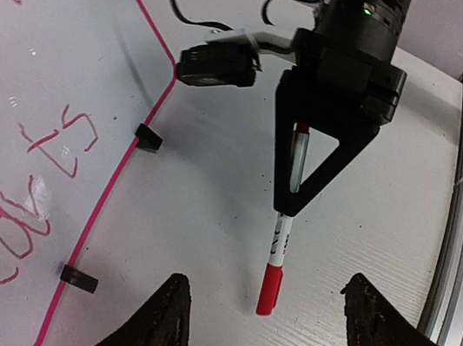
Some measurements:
### Right or left: which way to slide the gripper toward the board at pixel (88, 63)?
left

### From the tips of the fingers, how far forward along the approach axis is the marker? (Unit: cm)
6.7 cm

### My hand camera: how far up or down to the board at pixel (88, 63) from my aim? (Unit: cm)
5.1 cm up

### What is the projected distance from the fingertips to the board at pixel (88, 63) along the approach direction? (Unit: cm)
16.0 cm

